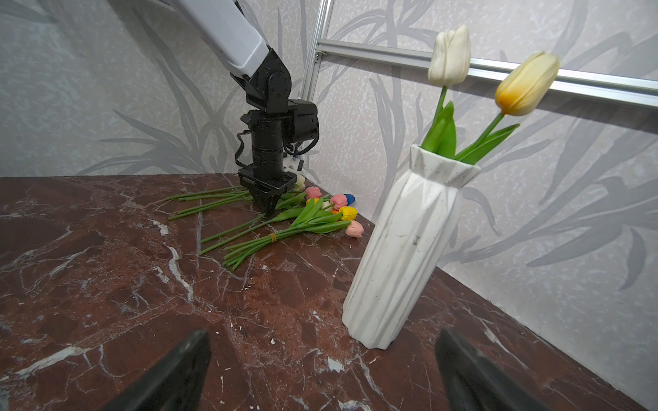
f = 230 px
Report the 3D vector pointing from the gripper's fingertips to the white ribbed vase. Axes: x right, y down, z forward. Units: metres. Answer: (0.101, -0.040, 0.140)
